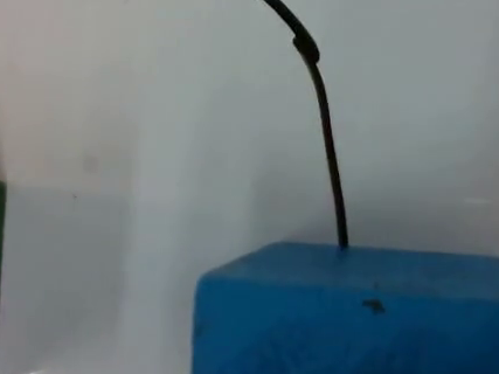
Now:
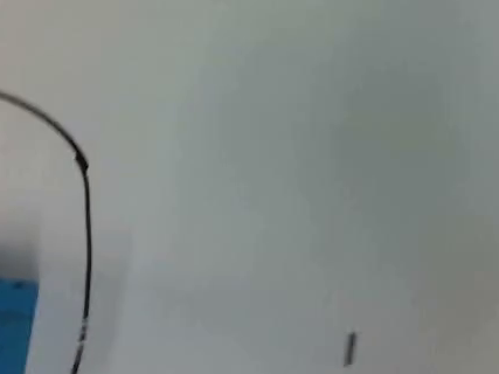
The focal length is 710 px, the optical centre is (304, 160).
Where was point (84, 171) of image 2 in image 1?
[313, 62]
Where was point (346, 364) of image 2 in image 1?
out of view
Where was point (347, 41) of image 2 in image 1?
out of view
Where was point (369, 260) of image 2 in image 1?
out of view
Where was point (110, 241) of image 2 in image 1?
[368, 192]
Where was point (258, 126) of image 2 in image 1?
out of view
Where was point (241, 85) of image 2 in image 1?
out of view
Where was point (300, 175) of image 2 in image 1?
out of view
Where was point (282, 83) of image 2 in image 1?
out of view
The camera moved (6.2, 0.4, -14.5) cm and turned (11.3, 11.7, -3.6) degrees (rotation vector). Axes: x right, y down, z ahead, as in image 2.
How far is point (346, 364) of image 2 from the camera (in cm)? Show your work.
In image 1: out of view, so can't triangulate
Depth ~ 29.1 cm
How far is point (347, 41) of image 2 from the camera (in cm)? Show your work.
In image 1: out of view, so can't triangulate
Depth ~ 31.9 cm
